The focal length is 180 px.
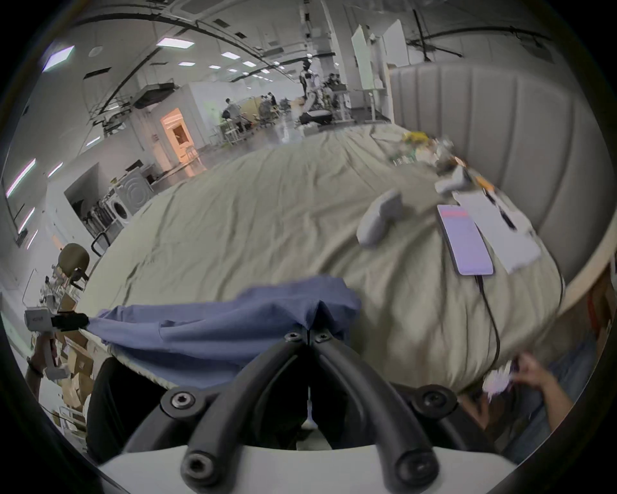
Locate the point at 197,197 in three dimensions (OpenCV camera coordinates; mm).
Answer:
(-474, -209, 667)

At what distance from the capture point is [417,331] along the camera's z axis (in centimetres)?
18.4

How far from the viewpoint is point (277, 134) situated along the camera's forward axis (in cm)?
383.1

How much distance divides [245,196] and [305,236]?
298 mm

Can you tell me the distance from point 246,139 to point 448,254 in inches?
229.46

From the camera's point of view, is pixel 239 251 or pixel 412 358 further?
pixel 239 251

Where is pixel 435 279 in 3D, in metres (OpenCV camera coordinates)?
(0.184, 0.047, 0.221)

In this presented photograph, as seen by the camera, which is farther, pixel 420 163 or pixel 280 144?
pixel 280 144

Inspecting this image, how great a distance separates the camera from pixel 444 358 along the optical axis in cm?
15.0

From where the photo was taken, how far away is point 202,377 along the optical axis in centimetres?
16.8

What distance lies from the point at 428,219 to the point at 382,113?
4.194m

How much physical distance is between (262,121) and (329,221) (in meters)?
6.991

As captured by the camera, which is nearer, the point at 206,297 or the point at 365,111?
the point at 206,297

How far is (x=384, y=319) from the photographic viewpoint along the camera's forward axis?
207 millimetres

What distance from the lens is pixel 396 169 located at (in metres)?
0.451

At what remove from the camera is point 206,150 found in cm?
559.3

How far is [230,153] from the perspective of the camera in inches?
153.32

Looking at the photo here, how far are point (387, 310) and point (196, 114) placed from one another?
8.024 m

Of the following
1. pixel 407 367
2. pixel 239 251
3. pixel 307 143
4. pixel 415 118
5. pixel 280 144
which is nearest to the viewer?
pixel 407 367

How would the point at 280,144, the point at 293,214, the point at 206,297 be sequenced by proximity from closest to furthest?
the point at 206,297, the point at 293,214, the point at 280,144

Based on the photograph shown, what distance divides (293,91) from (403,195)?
7059 millimetres

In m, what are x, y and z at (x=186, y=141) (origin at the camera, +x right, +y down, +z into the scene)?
(-4.857, -4.163, 5.366)

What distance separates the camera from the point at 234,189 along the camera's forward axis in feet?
1.987
